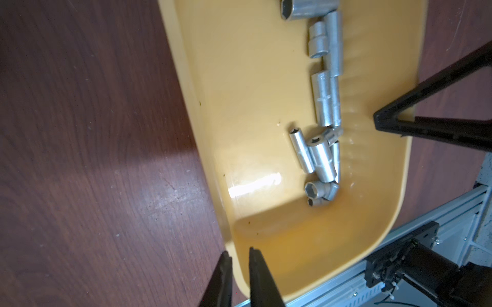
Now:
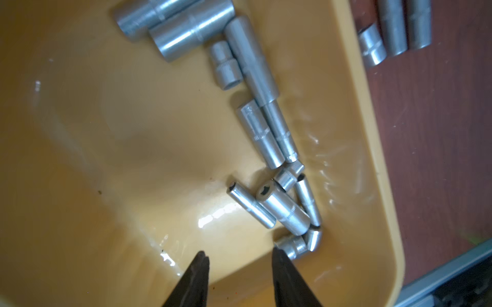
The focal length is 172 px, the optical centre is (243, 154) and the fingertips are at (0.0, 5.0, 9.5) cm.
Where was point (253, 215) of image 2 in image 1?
[299, 157]
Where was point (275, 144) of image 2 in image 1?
[331, 108]
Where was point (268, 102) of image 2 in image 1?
[333, 76]
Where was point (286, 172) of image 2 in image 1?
[331, 132]
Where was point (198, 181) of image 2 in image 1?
[269, 120]
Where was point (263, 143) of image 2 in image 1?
[322, 105]
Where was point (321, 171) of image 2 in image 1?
[350, 140]
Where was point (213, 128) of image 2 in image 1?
[292, 80]
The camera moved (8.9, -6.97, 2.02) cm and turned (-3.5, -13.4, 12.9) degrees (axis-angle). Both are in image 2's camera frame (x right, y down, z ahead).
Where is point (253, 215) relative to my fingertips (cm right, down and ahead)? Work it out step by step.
In image 1: (299, 157)
Lens distortion: small
Corrected for the turn = (299, 157) rotated by (3.5, 13.4, -12.9) degrees = (346, 127)
Parallax in x = 346 − 253 = 93 px
Pixels from centre = 346 − 243 = 103 px
Depth = (focal length × move right − pixels from centre × move ahead) ÷ parallax = (172 × 8.9 − 103 × 2.02) ÷ 93 = (1530.8 − 208.06) ÷ 93 = 1322.74 ÷ 93 = 14.2 cm
Right of the camera ≈ 0.8 cm
Down from the camera ≈ 4.6 cm
Offset = (right, down, depth) − fingertips = (0.8, 4.6, 14.2) − (0.0, 5.0, 9.5) = (0.8, -0.4, 4.7) cm
Between the fingers? no
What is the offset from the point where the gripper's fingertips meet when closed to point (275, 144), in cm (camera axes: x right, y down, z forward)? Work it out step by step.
In image 1: (331, 108)
Lens distortion: small
Corrected for the turn = (331, 108) rotated by (3.5, 13.4, -12.9) degrees = (375, 61)
Parallax in x = 375 − 275 = 100 px
Pixels from centre = 375 − 243 = 132 px
Depth = (focal length × move right − pixels from centre × move ahead) ÷ parallax = (172 × 8.9 − 132 × 2.02) ÷ 100 = (1530.8 − 266.64) ÷ 100 = 1264.16 ÷ 100 = 12.6 cm
Right of the camera = (x − centre x) × depth ÷ focal length = (275 − 243) × 12.6 ÷ 172 = 2.3 cm
Down from the camera = (y − centre y) × depth ÷ focal length = (144 − 154) × 12.6 ÷ 172 = -0.7 cm
Offset = (right, down, depth) − fingertips = (2.3, -0.7, 12.6) − (0.0, 5.0, 9.5) = (2.3, -5.7, 3.1) cm
Between the fingers? no
